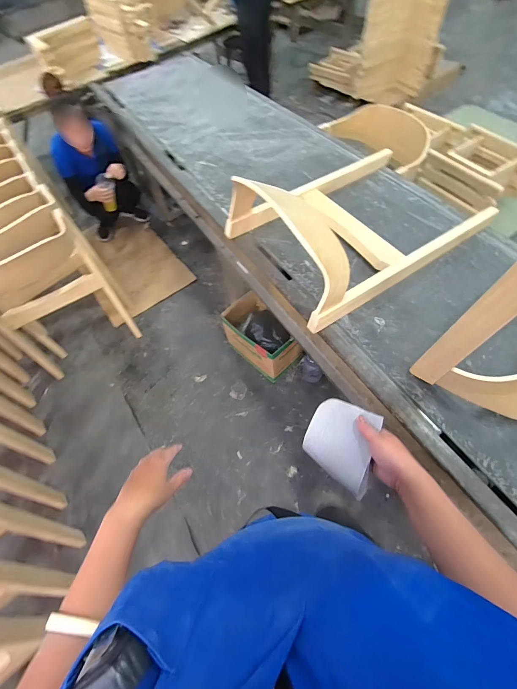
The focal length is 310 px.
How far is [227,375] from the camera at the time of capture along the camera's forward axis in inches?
64.47

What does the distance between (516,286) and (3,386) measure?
6.907ft

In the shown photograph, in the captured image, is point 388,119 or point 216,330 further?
point 216,330

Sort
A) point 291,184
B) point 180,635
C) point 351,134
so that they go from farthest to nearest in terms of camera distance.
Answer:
point 351,134 > point 291,184 > point 180,635

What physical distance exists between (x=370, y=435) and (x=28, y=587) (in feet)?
3.857

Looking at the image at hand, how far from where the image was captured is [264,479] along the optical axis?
53.84 inches

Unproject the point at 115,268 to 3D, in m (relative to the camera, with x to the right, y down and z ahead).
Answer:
(-0.938, -0.496, 2.041)

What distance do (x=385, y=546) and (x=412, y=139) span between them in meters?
1.597

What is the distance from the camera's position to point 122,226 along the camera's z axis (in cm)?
227.1

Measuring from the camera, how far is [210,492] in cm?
135.7

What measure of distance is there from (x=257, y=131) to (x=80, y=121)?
907 mm

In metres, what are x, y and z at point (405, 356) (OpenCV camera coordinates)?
(0.383, 0.031, 0.812)

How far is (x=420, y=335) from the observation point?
83.5cm

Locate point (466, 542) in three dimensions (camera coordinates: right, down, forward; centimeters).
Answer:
(25.4, 24.1, 37.9)

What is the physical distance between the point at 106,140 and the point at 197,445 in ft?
5.750

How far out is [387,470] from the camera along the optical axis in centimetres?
48.9

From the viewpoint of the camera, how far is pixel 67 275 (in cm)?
171.8

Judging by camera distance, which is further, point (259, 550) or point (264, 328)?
point (264, 328)

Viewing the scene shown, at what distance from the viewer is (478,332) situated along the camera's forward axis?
569 millimetres

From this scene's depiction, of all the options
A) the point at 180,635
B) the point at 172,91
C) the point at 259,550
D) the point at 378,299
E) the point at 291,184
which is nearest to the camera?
the point at 180,635

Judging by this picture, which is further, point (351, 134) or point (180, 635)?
point (351, 134)

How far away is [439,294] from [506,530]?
0.594 m

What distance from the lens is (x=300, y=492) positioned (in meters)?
1.320
